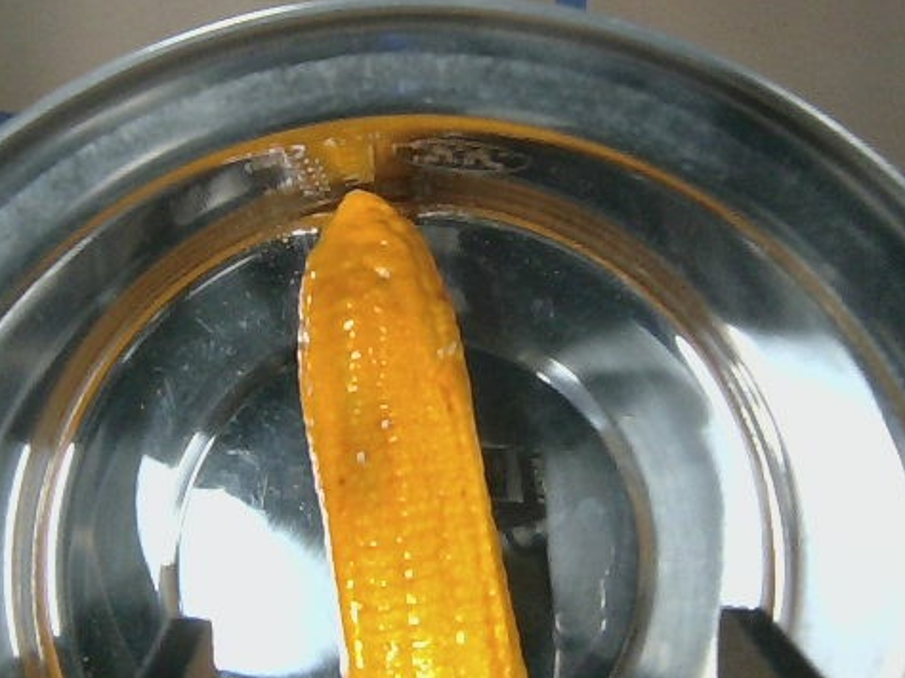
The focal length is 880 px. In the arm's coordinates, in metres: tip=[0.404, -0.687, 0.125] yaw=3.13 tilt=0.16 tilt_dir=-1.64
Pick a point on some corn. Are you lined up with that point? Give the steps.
Corn: at (432, 665)
Spot straight below the gripper: (447, 586)
Offset right in the picture ≈ -0.004 m
Offset up in the picture ≈ -0.017 m
Picture right, in the arm's axes = (cos(yaw), sin(yaw)) = (cos(3.13), sin(3.13)) = (-1.000, 0.012)
Picture up, in the arm's axes = (-sin(yaw), cos(yaw)) = (-0.012, -1.000)
Move = offset right * picture right + offset up * picture up = -0.004 * (-1.000, 0.012) + (-0.017) * (-0.012, -1.000) = (0.004, 0.017) m
Target = tip + move = (0.404, -0.687) + (0.004, 0.017) = (0.408, -0.670) m
Length of the move = sqrt(0.004^2 + 0.017^2) = 0.017 m
Lined up (within 0.02 m)? 0.017 < 0.02, so yes
